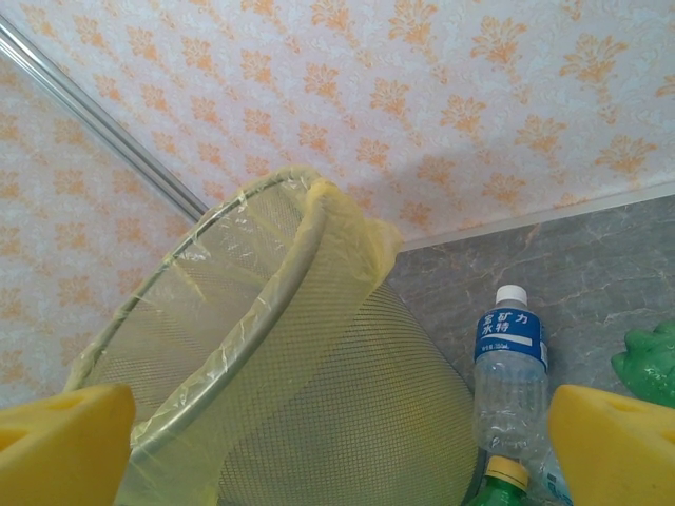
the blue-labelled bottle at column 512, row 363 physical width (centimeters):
6.1
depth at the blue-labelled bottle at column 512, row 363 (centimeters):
36.6
